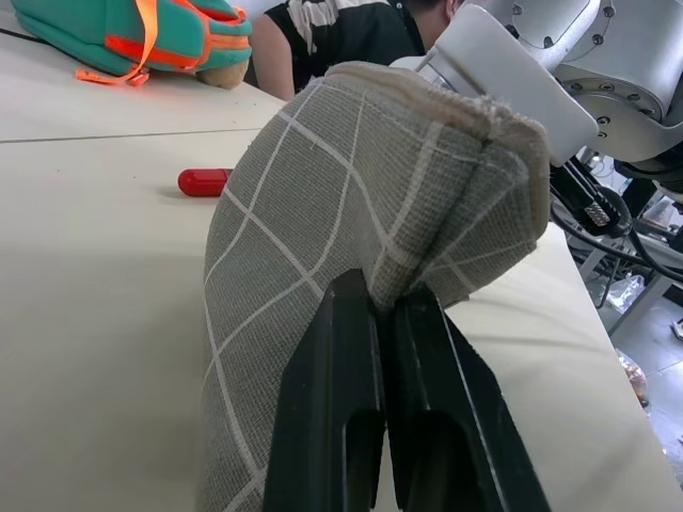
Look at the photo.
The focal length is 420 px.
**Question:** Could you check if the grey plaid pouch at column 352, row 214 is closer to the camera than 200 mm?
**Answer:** yes

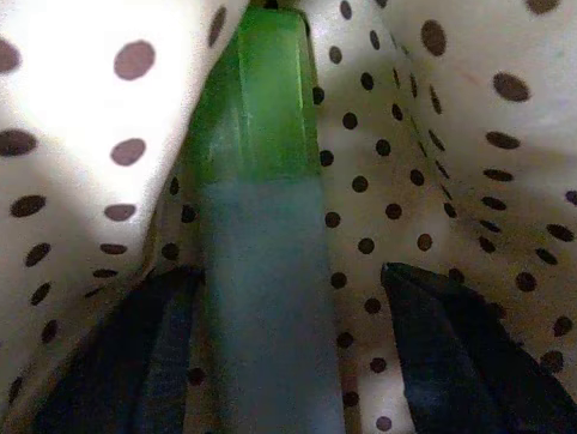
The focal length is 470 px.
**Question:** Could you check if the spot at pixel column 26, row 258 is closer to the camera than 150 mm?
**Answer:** yes

